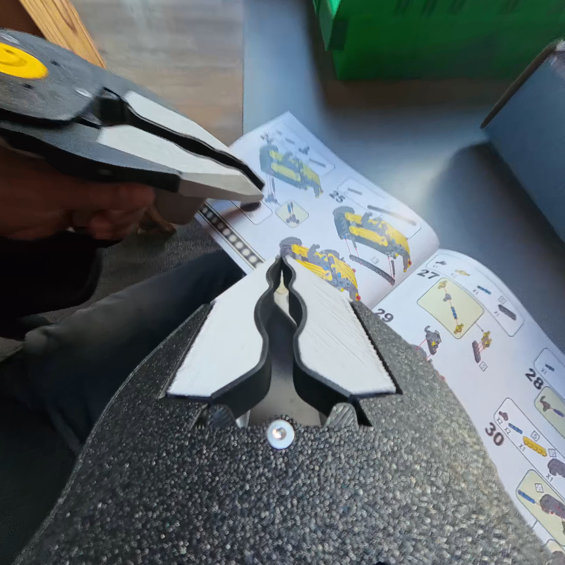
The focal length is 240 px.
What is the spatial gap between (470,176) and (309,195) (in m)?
0.15

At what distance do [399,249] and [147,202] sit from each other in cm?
18.3

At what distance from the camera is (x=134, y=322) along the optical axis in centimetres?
26.4

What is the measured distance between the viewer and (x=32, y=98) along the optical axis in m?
0.11

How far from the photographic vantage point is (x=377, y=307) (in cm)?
16.2

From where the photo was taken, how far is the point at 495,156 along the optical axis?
220 millimetres

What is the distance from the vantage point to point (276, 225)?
0.18m

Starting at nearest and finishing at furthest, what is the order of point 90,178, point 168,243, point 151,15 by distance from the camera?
point 90,178
point 168,243
point 151,15

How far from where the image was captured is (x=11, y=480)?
0.558 ft

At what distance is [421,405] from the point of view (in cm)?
6.1

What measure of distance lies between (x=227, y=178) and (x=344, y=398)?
0.487ft

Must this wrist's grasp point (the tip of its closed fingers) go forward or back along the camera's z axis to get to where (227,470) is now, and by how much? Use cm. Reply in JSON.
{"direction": "back", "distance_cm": 10.7}

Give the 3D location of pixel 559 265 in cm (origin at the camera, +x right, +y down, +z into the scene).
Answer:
(21.3, -1.3, 18.3)

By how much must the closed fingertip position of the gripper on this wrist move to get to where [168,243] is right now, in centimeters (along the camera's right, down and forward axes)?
(-44.9, -13.9, 77.9)

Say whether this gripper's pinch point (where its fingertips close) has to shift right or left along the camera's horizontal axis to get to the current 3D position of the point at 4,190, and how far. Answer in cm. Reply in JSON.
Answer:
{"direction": "left", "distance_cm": 15.9}

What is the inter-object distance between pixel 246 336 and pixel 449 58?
1.103ft

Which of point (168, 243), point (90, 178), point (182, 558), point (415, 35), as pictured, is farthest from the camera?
point (168, 243)

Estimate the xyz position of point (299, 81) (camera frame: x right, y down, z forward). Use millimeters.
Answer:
(18, -209, 247)

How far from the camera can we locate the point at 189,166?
0.472 feet

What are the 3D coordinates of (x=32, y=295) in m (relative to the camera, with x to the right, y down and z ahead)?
(-0.201, 0.010, 0.191)

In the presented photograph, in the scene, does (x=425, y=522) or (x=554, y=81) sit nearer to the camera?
(x=425, y=522)

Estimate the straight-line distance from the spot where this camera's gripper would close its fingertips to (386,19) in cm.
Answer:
23.3

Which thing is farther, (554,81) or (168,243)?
(168,243)

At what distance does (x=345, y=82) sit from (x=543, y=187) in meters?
0.20

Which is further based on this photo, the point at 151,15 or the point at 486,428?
the point at 151,15

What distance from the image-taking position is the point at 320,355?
2.94 inches

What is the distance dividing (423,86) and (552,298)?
238 mm
